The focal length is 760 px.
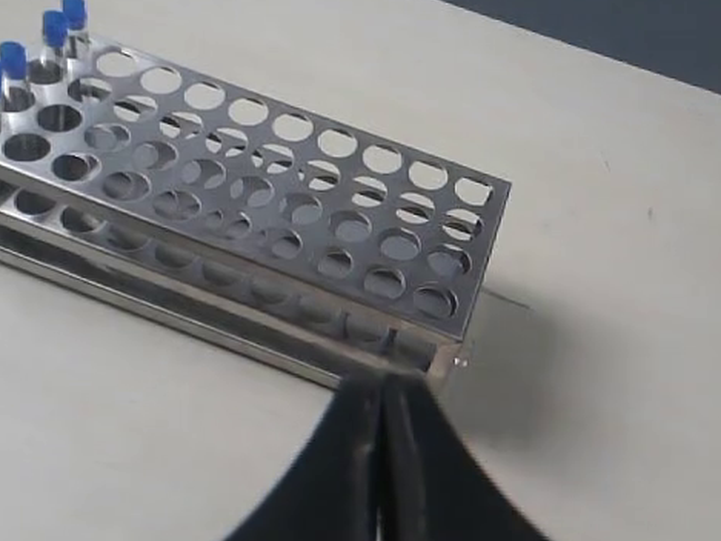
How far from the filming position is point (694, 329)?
469 mm

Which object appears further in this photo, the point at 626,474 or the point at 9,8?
the point at 9,8

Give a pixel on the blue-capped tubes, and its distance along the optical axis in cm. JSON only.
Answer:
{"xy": [13, 54], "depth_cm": 36.9}

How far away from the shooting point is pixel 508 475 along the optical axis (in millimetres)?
393

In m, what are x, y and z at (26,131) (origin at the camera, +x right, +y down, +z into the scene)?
(-0.161, -0.068, 0.372)

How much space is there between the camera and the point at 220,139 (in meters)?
0.403

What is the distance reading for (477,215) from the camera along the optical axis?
384 millimetres

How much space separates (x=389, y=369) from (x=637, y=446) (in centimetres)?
14.6

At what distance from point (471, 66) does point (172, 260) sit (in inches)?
12.90

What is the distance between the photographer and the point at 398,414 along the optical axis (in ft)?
0.337

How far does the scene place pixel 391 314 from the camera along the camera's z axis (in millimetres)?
337

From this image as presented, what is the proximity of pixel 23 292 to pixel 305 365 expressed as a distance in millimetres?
159

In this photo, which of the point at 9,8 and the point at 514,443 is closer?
the point at 514,443

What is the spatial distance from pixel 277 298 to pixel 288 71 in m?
0.255

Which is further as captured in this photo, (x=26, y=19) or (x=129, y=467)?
(x=26, y=19)

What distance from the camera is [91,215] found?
1.194 ft

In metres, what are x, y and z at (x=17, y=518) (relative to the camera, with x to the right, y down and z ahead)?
(-0.151, 0.109, 0.351)

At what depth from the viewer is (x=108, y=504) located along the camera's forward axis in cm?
35.9
